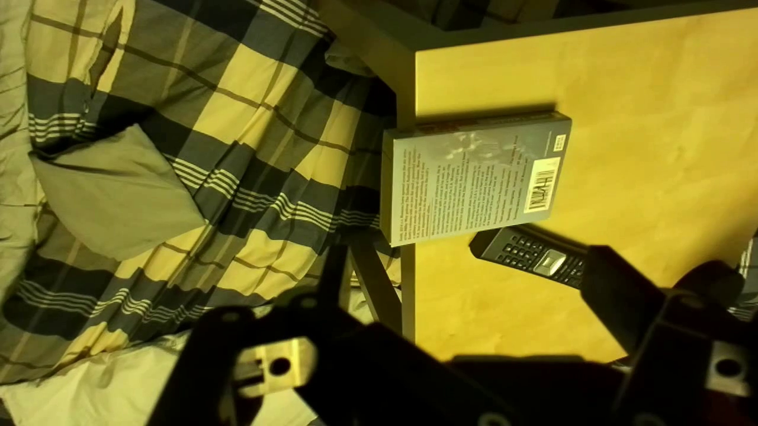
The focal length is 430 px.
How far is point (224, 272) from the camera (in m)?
0.878
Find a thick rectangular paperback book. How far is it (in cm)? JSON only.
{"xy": [472, 169], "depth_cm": 38.2}
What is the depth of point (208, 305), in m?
0.912
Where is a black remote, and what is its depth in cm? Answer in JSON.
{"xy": [522, 247], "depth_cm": 46.5}
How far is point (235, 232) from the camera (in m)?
0.798
